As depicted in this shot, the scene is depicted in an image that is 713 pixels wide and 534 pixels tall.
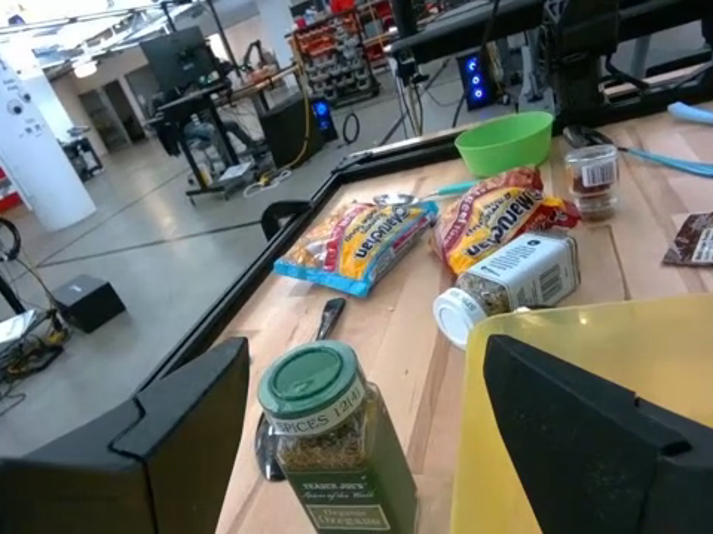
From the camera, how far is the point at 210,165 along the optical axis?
4.995 m

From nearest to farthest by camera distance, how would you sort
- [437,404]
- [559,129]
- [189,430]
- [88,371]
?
[189,430]
[437,404]
[559,129]
[88,371]

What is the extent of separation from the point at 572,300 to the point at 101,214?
18.888 ft

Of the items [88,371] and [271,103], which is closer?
[88,371]

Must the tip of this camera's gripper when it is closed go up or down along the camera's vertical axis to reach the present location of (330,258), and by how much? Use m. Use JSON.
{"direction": "up", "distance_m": 0.028}

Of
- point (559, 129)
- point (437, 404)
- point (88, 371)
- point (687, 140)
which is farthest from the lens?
point (88, 371)

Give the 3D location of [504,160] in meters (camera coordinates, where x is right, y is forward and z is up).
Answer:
(0.174, 0.585, 0.126)

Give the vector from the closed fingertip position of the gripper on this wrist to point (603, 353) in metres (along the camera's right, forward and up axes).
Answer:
(0.123, 0.142, -0.024)

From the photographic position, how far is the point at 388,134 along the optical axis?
4510 millimetres

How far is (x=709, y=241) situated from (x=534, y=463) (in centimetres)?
35.8

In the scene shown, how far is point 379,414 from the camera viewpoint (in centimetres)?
21.4

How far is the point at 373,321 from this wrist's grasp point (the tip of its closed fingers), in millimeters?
310

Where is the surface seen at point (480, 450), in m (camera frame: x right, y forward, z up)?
(0.054, 0.213, -0.080)

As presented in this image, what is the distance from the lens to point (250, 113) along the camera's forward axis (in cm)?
516.6

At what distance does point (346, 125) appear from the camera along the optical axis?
16.905 ft

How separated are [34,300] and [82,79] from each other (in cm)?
331.2

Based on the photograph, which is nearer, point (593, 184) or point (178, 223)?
point (593, 184)

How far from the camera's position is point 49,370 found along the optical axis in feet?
8.662

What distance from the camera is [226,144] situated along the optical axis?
4.796m

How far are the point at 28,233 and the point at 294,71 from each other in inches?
140.79

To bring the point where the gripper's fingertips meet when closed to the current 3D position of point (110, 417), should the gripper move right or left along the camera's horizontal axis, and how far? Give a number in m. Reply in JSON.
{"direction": "left", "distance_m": 0.038}

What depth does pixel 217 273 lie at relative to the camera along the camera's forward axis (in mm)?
3088

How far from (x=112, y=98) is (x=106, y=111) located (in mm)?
177

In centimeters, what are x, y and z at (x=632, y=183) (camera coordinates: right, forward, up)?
(26.8, 48.7, 8.2)

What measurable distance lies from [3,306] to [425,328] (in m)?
4.084

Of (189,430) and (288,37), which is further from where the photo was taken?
(288,37)

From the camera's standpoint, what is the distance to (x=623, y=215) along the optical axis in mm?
440
